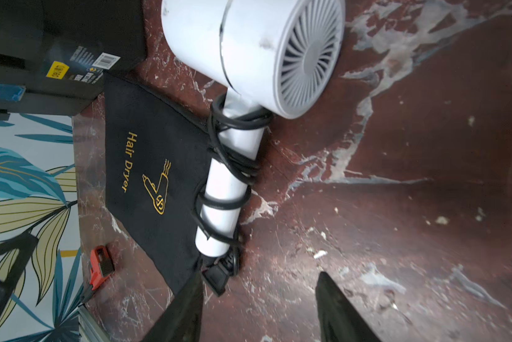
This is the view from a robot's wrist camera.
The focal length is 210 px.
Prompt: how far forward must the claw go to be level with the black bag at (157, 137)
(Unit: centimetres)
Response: 19.5

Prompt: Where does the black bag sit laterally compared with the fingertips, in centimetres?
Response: 13.4 to the left

